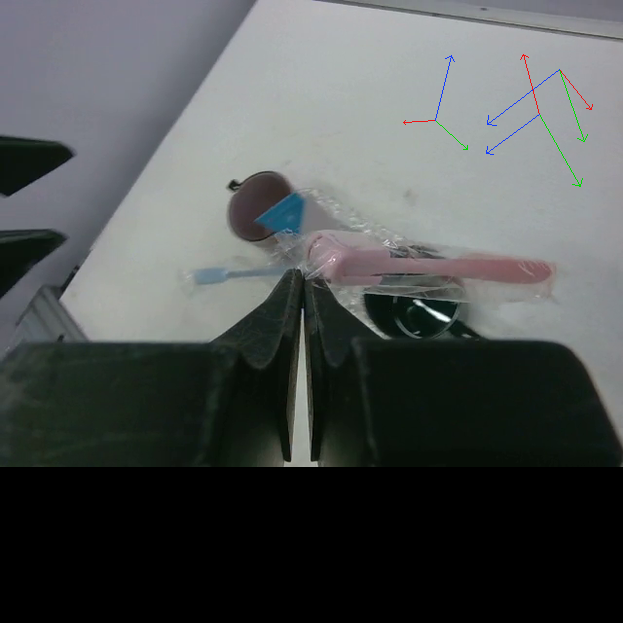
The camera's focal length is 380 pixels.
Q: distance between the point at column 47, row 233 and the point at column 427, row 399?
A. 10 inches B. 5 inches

A. 10 inches

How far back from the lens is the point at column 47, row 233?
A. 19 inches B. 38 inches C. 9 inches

C. 9 inches

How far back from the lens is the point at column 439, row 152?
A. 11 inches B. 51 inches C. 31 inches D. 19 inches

D. 19 inches

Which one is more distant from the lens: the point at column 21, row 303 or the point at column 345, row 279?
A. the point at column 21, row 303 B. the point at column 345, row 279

A. the point at column 21, row 303

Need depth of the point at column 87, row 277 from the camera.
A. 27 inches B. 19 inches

A. 27 inches

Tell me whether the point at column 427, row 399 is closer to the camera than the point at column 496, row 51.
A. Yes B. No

A. Yes

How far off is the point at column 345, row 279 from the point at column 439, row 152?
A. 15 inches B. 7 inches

A. 15 inches

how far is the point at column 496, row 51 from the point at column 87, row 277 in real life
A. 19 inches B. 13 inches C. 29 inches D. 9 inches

C. 29 inches

